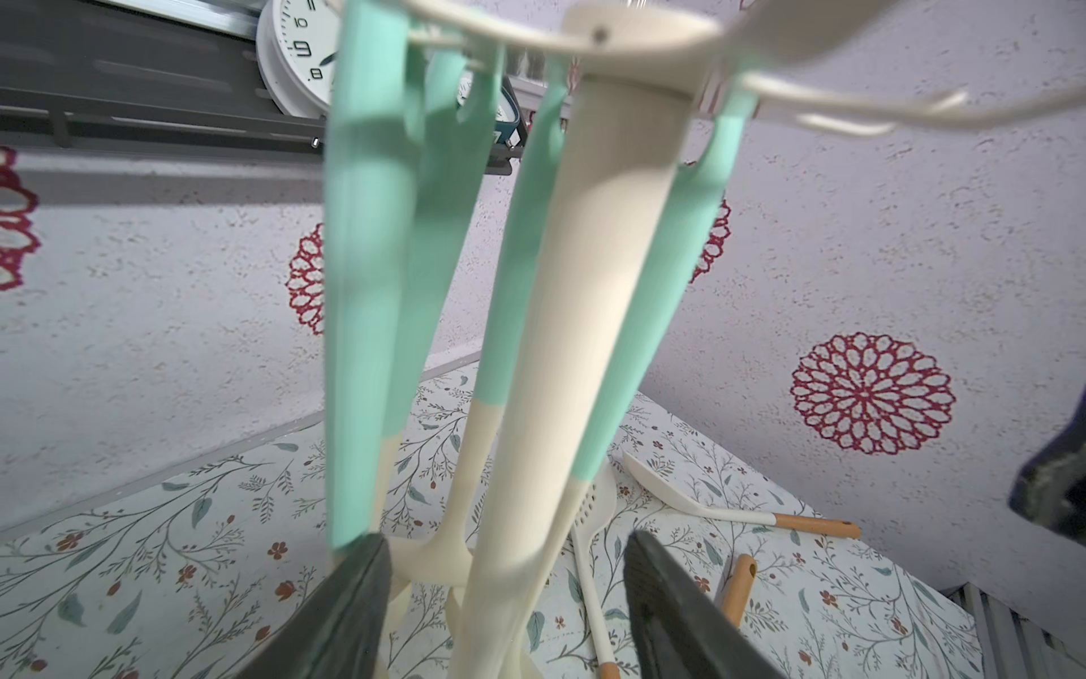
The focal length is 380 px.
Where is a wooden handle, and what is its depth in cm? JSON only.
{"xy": [843, 529], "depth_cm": 52.1}
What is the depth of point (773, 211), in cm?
56.4
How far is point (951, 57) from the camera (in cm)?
42.4
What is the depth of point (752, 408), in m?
0.647
